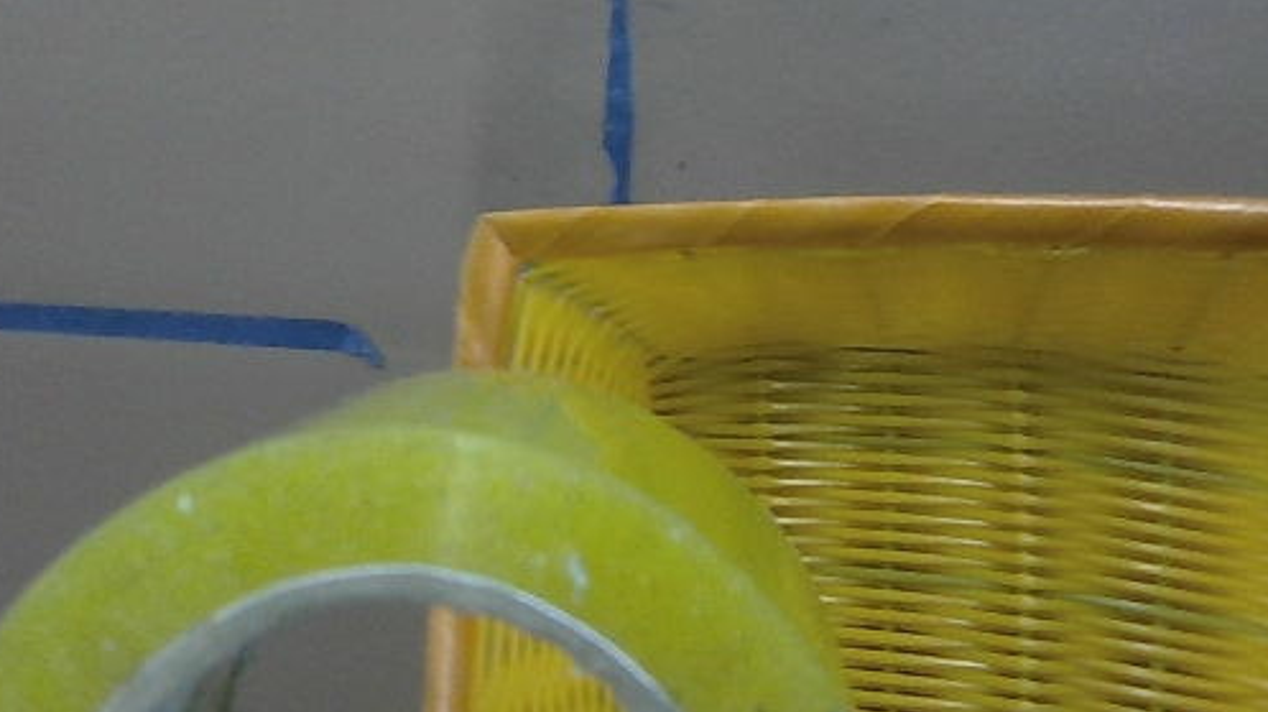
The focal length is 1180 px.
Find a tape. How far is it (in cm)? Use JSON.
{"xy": [539, 506], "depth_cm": 11.0}
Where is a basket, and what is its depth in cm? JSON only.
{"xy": [1136, 483], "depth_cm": 31.5}
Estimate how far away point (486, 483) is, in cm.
10.9
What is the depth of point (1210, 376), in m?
0.311
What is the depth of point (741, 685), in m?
0.109
